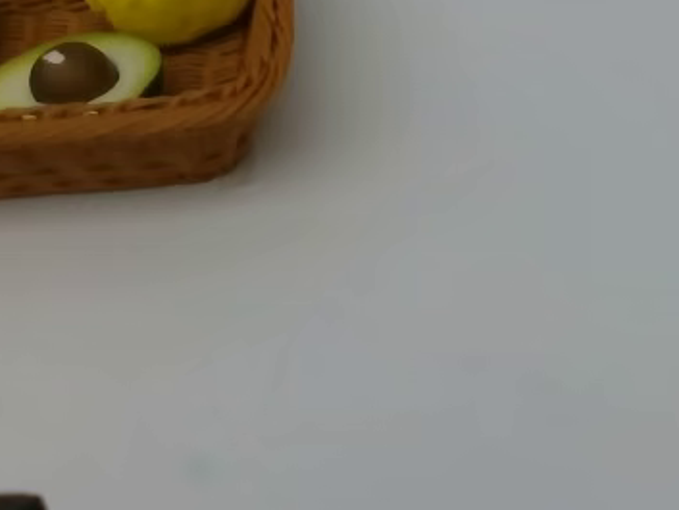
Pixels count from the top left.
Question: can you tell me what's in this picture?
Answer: a brown woven basket holding a halved avocado and a bumpy yellow item sits at the top left of a plain, pale surface, with a bit of something dark at the bottom left corner.

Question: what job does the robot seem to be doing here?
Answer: possibly handling produce

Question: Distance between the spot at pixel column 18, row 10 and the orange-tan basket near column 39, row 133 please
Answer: Around 19.4 centimetres.

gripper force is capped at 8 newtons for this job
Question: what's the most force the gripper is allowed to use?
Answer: the gripper can use up to 8 newtons.

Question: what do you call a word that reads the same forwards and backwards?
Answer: it's called a palindrome.

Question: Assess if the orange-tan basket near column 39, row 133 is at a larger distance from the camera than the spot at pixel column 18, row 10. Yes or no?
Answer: No.

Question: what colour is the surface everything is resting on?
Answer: pale grey

